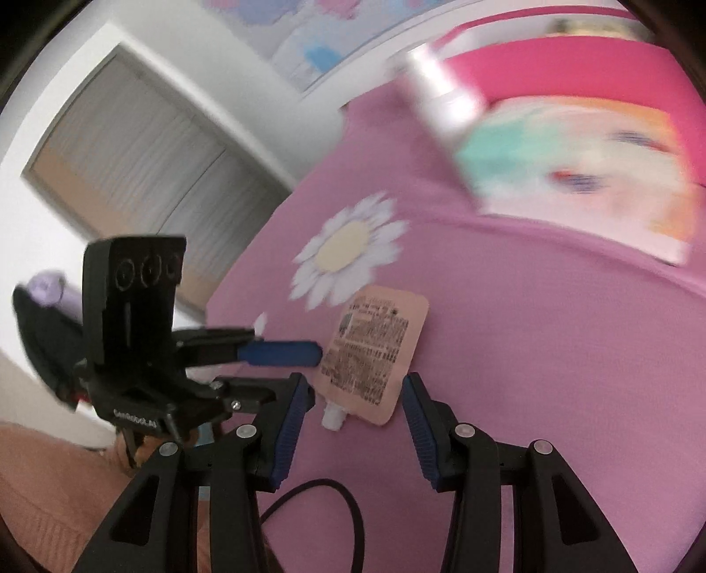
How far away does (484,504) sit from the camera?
4.6 centimetres

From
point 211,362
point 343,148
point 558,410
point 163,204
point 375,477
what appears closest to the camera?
point 558,410

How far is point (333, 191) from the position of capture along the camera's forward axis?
1.116 feet

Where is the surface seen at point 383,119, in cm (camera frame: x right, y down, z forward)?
(5.3, -35.2, 41.2)

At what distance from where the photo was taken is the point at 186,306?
4.123 feet

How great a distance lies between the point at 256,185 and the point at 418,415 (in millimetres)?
1467

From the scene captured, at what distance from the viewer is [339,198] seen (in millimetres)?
314

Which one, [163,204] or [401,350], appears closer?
[401,350]

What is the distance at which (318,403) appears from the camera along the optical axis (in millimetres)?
164

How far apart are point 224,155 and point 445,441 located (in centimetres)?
149.9

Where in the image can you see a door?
[133,159]

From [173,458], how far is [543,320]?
15.0 centimetres

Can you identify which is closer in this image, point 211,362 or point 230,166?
point 211,362

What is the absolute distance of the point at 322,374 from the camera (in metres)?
0.156

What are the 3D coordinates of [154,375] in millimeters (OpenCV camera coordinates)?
(-111, 37, 117)

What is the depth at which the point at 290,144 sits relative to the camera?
3.222 ft

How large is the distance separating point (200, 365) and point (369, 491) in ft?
0.475

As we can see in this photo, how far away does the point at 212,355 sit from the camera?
17.7cm
